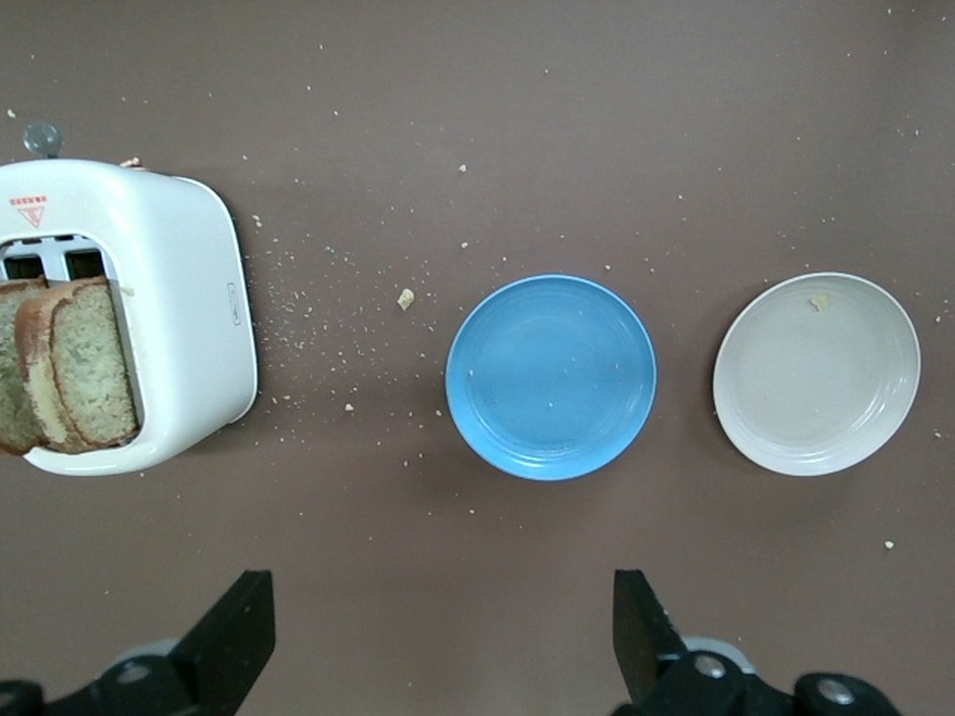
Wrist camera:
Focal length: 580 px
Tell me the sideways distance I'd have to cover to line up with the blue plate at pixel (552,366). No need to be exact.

8 cm right

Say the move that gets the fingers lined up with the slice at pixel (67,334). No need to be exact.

24 cm left, 6 cm up

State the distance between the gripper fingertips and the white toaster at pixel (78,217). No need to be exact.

37 cm

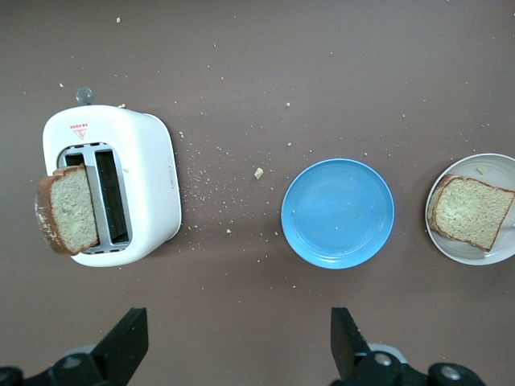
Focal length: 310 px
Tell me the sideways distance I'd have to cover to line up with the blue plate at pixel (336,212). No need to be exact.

15 cm right

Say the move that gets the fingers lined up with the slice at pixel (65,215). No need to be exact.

22 cm left, 2 cm up

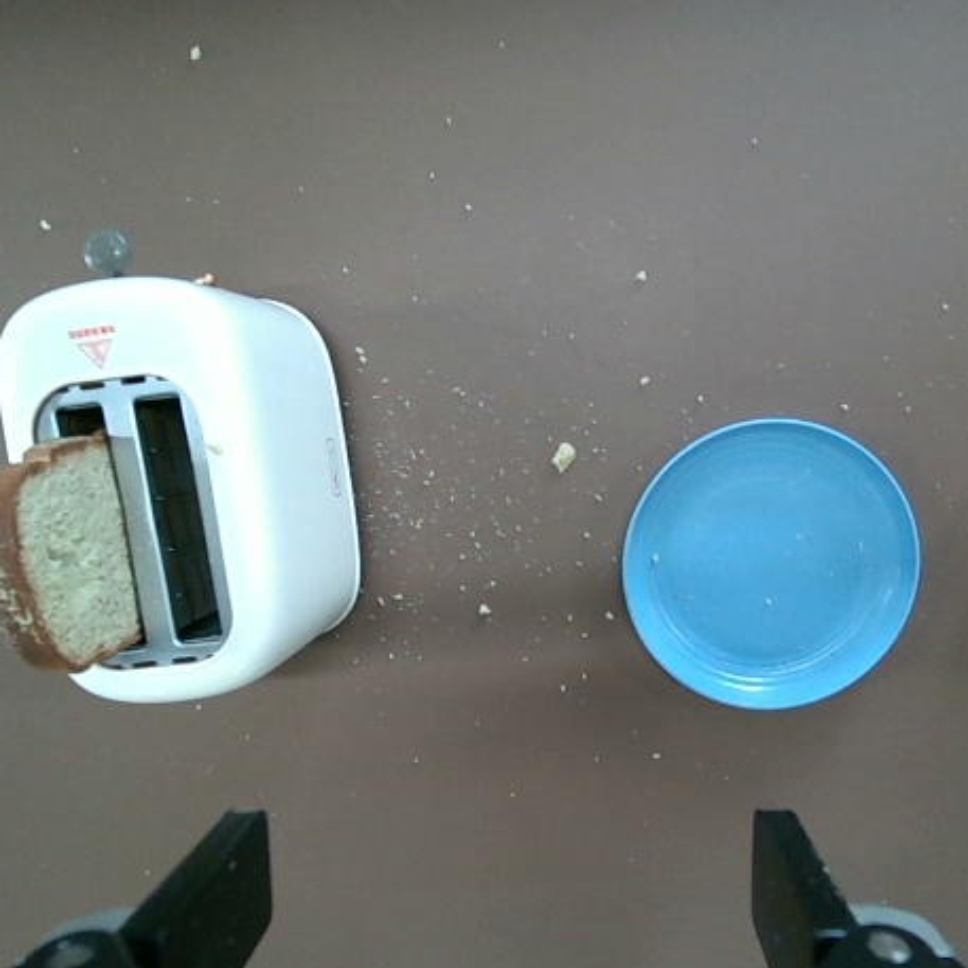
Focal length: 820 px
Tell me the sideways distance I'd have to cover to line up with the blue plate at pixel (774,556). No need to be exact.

15 cm right

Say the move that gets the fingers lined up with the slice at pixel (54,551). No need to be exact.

22 cm left, 3 cm up

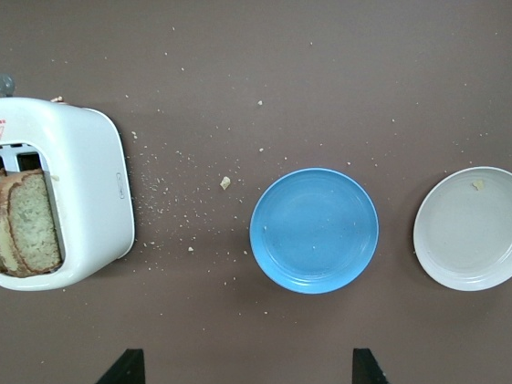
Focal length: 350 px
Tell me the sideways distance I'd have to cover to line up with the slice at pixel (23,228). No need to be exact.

24 cm left

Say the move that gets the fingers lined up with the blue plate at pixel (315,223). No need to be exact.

8 cm right, 3 cm up

